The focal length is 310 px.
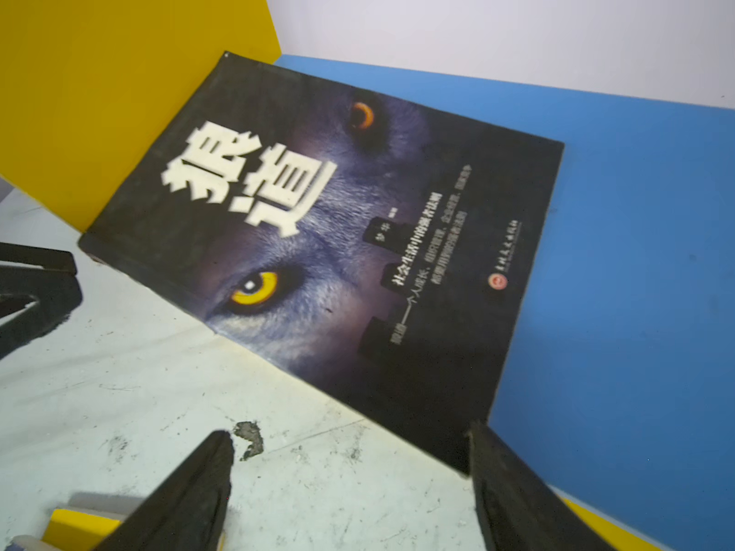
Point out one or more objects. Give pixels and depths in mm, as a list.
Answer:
- wolf book [340, 239]: 145 mm

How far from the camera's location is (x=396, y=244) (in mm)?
142

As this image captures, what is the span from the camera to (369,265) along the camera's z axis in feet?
0.456

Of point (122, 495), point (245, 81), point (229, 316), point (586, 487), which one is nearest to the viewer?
point (586, 487)

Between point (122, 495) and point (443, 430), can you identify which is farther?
point (122, 495)

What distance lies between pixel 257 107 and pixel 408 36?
6.25 inches

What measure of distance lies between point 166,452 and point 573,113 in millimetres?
376

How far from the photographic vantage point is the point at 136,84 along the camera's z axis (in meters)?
0.162

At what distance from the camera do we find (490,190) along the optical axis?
0.493ft

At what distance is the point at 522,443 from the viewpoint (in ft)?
0.374

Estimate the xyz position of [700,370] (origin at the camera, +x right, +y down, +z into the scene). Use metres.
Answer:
(0.118, 0.032, 0.120)

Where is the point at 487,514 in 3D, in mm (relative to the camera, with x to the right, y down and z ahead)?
(31, 59, 86)

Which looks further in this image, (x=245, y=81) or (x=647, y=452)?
(x=245, y=81)

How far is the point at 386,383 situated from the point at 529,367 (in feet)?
0.182

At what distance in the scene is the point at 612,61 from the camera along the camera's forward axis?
9.63 inches

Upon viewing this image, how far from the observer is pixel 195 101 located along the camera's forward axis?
0.189 metres

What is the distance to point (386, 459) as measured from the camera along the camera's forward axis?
9.46 inches

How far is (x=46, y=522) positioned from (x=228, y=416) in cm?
16.1
